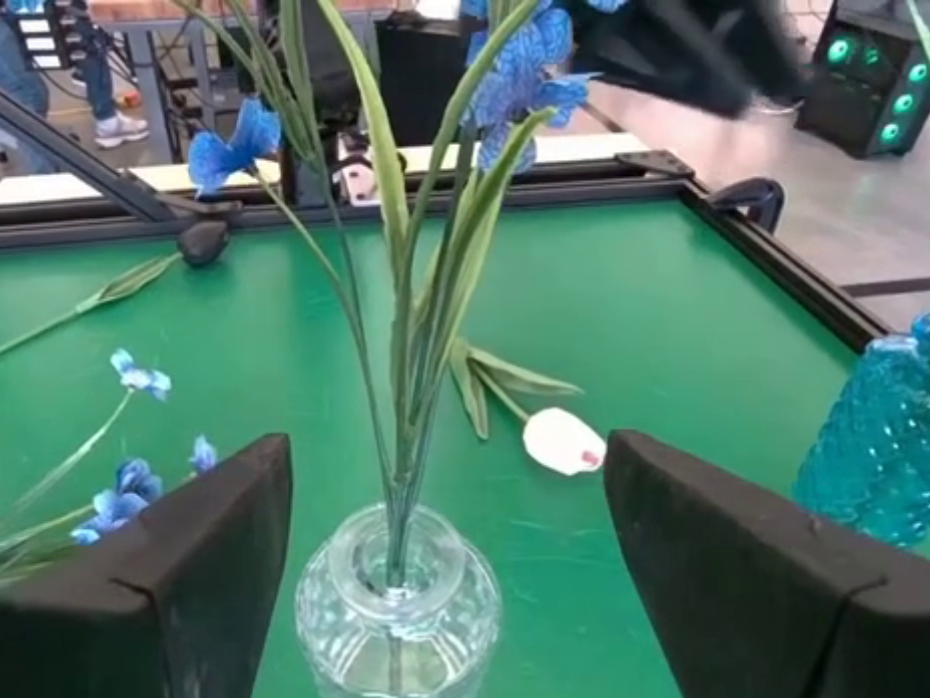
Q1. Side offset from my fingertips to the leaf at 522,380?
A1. 82 millimeters right

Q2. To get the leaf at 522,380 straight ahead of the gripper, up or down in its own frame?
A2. down

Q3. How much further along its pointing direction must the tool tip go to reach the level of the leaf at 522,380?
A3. approximately 294 millimeters

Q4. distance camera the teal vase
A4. approximately 245 millimeters

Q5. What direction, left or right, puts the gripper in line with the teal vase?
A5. right

